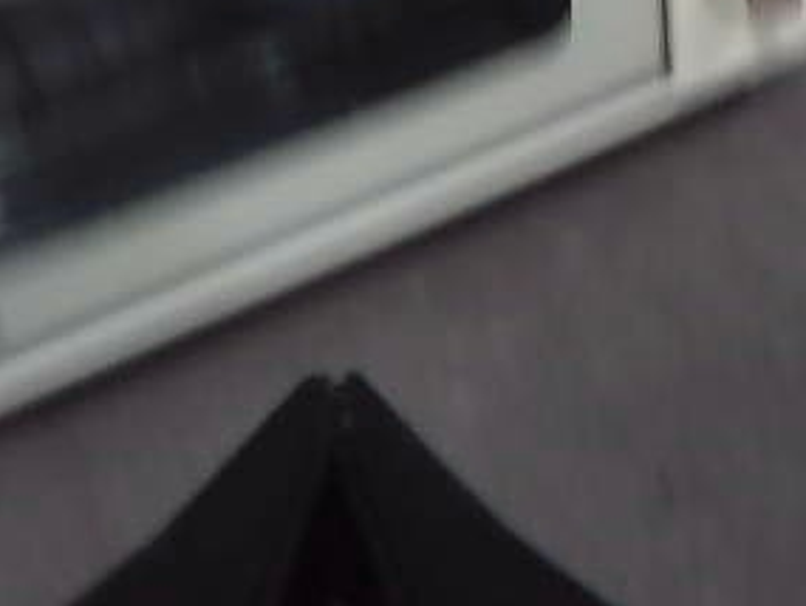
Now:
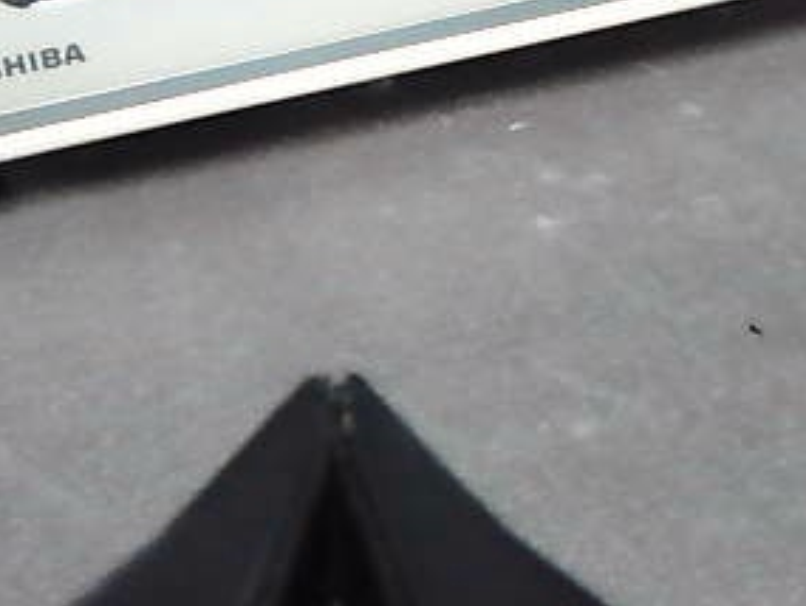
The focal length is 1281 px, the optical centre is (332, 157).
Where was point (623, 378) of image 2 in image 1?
hidden
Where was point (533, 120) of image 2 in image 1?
[429, 279]
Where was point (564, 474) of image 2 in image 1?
out of view
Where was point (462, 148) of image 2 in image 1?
[369, 322]
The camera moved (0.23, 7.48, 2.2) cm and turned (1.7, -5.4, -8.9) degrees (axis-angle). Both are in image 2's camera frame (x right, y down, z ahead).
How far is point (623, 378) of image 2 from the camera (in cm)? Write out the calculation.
Same point in image 1: hidden, so can't triangulate
Depth by eye ~ 30.8 cm
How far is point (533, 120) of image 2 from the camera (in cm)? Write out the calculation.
Same point in image 1: (429, 279)
Lens distortion: small
Corrected for the turn = (429, 279) rotated by (-1.7, 5.4, 8.9) degrees = (528, 342)
Shift in y = 342 - 120 = 222 px
Pixels from centre = 342 - 157 = 185 px
Depth = (focal length * move down - pixels from centre * move ahead) / shift = (1281 * 7.48 - 185 * 2.2) / 222 = (9581.88 - 407) / 222 = 9174.88 / 222 = 41.3 cm
